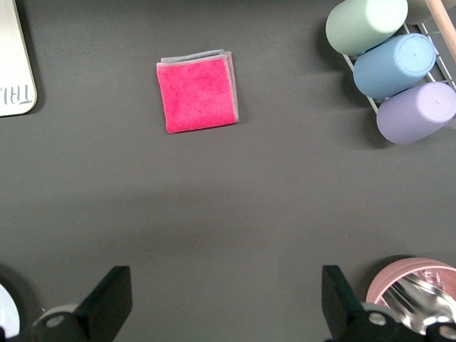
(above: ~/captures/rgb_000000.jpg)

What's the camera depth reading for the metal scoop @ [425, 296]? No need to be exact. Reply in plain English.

In camera coordinates, the metal scoop @ [425, 296] has a depth of 547 millimetres.

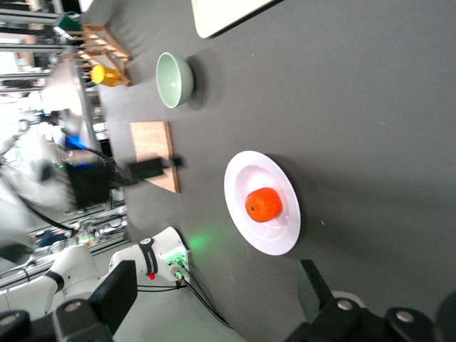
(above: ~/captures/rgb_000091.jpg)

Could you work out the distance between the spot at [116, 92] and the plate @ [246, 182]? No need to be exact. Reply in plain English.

The spot at [116, 92] and the plate @ [246, 182] are 866 millimetres apart.

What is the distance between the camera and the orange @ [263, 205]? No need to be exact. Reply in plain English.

Along the camera's viewing axis, the orange @ [263, 205] is 519 millimetres out.

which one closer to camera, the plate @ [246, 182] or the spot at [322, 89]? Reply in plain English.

Of the plate @ [246, 182] and the spot at [322, 89], nearest the camera position is the spot at [322, 89].

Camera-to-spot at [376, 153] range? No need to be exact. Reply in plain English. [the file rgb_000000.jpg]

Relative to the camera, the spot at [376, 153] sits at a depth of 559 millimetres.

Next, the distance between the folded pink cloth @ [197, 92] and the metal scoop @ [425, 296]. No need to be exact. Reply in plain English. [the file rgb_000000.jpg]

distance from the folded pink cloth @ [197, 92] to the metal scoop @ [425, 296] is roughly 520 millimetres

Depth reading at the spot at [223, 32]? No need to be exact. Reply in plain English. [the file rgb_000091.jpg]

The depth at the spot at [223, 32] is 570 millimetres.

